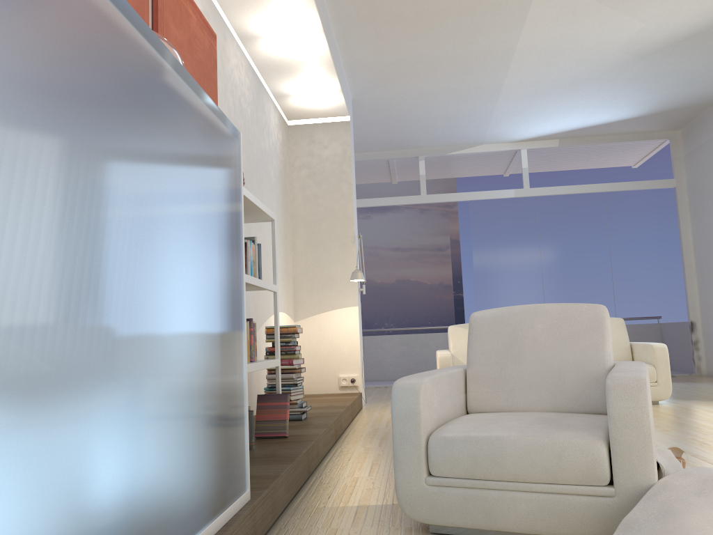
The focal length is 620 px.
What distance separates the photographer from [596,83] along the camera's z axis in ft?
23.7

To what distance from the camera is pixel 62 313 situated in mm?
1132

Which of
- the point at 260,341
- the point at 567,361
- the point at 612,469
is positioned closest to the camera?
the point at 612,469

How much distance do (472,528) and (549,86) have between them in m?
6.17

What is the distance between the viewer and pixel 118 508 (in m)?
1.30

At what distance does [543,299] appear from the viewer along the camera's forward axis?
908 cm

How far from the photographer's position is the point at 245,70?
524cm

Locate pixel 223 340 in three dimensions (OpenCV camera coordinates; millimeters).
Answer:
(-445, 244, 2072)

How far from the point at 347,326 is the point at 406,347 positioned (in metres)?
3.76

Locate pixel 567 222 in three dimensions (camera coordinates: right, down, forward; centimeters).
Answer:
(314, -67, 917)

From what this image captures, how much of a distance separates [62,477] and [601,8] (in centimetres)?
586

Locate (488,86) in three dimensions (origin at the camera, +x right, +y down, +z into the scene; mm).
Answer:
(1532, -2106, 7171)

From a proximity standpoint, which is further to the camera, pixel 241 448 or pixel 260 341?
pixel 260 341

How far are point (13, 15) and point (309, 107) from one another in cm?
578

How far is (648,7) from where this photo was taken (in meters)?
5.56

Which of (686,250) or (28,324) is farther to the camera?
(686,250)

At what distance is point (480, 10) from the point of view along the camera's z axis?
216 inches

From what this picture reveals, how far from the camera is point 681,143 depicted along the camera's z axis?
359 inches

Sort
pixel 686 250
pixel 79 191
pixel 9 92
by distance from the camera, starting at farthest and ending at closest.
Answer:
pixel 686 250 > pixel 79 191 > pixel 9 92

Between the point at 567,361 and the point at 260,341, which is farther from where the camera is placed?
the point at 260,341

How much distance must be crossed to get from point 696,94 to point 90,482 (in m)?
8.48

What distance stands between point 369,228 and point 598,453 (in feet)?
42.6

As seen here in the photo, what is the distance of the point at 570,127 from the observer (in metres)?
8.79
